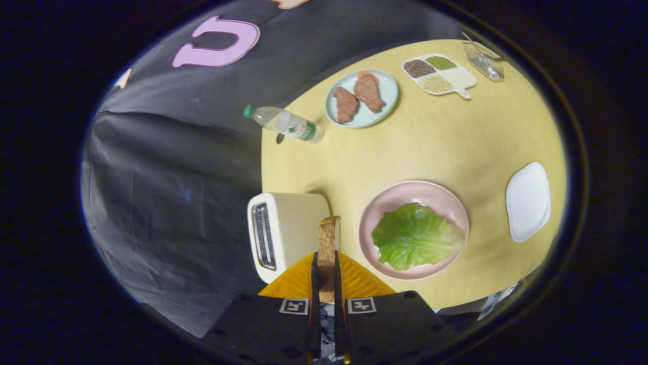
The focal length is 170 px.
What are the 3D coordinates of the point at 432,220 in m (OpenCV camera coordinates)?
(0.177, 0.061, 0.242)

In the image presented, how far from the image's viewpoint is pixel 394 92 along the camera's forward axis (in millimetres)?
294

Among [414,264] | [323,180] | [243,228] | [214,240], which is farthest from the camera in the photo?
[243,228]

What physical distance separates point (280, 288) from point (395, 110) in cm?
40.3

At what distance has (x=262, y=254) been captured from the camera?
11.62 inches

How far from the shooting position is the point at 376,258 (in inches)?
11.96

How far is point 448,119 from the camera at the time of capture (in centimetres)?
24.0

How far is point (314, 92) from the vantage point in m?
0.504

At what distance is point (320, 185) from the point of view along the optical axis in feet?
1.446

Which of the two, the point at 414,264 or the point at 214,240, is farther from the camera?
the point at 214,240

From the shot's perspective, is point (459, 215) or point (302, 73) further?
point (302, 73)

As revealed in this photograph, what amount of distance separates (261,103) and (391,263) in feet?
2.632

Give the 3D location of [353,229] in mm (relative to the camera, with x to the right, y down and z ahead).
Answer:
(55, 106, 363)

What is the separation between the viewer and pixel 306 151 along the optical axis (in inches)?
19.31

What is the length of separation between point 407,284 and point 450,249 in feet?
0.415

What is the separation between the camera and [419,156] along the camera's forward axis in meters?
0.284

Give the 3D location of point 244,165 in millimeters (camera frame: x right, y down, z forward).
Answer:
(-414, -133, 737)

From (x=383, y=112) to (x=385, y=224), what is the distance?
0.273m

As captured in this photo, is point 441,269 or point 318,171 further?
point 318,171

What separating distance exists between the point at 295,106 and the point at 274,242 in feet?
1.829

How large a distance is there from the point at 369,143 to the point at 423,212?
208mm

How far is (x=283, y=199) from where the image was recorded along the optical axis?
0.974 feet

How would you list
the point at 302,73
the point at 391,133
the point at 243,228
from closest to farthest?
the point at 391,133 < the point at 302,73 < the point at 243,228
